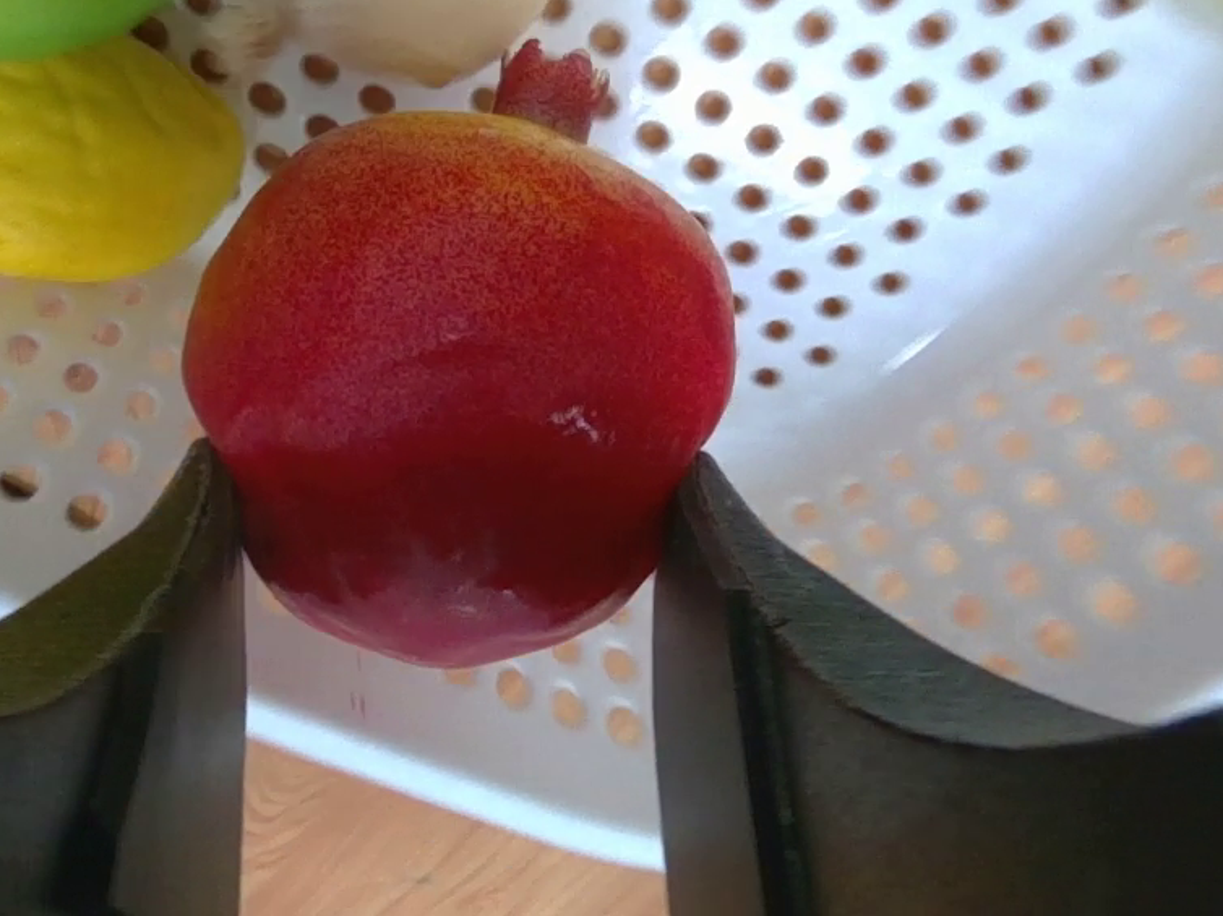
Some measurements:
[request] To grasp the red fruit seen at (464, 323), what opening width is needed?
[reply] ~2.5 inches.
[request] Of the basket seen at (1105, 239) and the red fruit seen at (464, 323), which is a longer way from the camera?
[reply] The basket.
